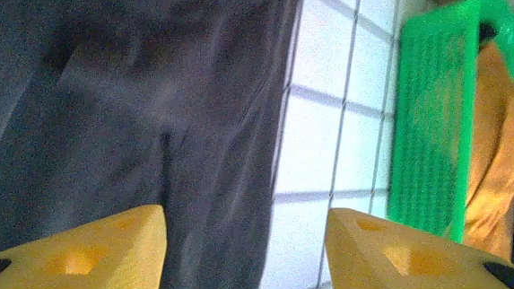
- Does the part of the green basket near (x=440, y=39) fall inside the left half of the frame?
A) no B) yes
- A)
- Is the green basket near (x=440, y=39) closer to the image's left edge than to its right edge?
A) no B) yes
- A)
